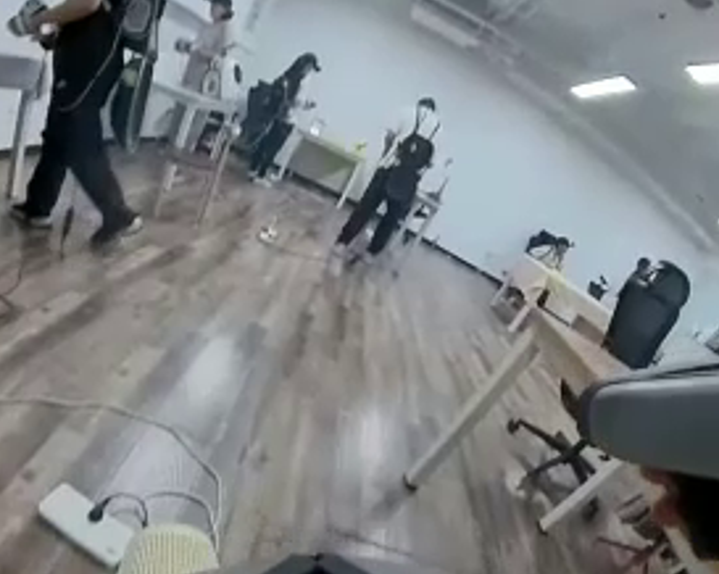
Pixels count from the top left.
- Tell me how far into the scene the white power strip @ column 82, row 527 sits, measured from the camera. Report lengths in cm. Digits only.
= 61.7
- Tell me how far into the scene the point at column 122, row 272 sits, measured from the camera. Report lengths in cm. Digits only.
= 164.1
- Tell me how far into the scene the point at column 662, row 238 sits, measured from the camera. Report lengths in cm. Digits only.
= 569.3
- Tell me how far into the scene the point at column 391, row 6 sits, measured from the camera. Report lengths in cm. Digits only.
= 508.2
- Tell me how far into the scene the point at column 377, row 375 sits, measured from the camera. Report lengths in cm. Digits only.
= 193.7
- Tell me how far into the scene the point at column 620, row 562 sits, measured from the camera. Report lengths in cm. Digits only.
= 146.1
